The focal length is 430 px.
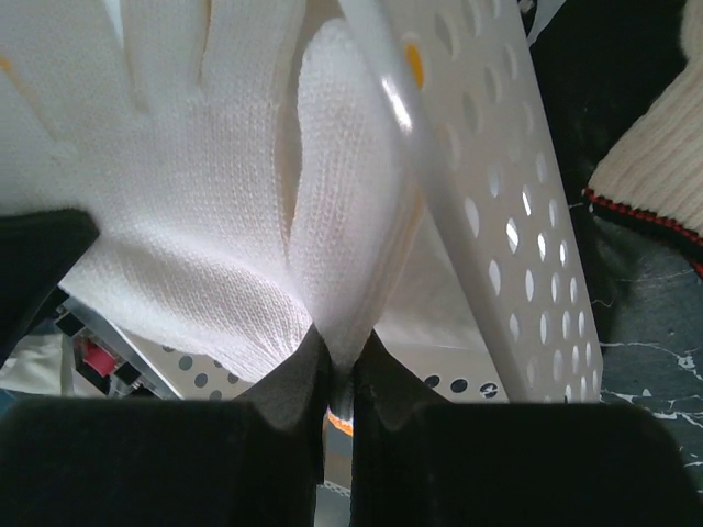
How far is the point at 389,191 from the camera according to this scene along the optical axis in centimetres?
8.0

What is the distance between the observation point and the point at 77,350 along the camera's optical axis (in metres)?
0.707

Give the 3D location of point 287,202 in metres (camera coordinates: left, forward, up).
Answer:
(0.016, 0.107, 0.016)

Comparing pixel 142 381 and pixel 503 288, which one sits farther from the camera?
pixel 142 381

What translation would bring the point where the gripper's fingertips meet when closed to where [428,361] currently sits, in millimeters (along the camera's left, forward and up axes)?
(-39, 58, -25)

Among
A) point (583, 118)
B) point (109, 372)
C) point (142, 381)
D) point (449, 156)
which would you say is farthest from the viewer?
point (109, 372)

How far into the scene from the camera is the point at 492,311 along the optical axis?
0.087m

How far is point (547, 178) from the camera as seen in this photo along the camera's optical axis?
0.118m

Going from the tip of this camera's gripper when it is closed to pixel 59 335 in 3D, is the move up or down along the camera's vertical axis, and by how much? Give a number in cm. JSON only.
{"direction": "down", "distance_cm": 7.7}

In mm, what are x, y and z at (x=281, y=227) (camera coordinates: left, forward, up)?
(18, 109, 10)

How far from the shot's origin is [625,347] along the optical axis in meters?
0.168

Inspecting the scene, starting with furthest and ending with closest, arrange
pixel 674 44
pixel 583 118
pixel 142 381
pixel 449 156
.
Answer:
pixel 142 381 > pixel 583 118 > pixel 674 44 > pixel 449 156

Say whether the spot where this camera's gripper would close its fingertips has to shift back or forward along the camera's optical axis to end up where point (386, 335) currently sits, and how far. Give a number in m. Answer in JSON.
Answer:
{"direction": "forward", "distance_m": 0.060}

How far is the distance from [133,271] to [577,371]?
0.144 meters

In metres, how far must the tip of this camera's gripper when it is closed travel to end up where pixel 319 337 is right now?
0.034

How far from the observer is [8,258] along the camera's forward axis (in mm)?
124

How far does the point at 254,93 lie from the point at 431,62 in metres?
0.049

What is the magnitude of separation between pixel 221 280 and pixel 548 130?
0.107 meters

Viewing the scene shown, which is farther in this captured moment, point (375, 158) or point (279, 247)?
point (279, 247)

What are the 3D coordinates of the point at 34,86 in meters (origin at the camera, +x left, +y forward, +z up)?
(0.087, 0.117, 0.050)

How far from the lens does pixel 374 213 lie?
84 millimetres

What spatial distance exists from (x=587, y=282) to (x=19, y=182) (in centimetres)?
18.9

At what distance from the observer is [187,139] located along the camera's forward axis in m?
0.114

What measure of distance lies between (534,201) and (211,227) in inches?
3.42

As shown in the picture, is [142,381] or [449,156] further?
[142,381]

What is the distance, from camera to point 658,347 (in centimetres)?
16.1

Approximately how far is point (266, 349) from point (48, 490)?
11.7 cm
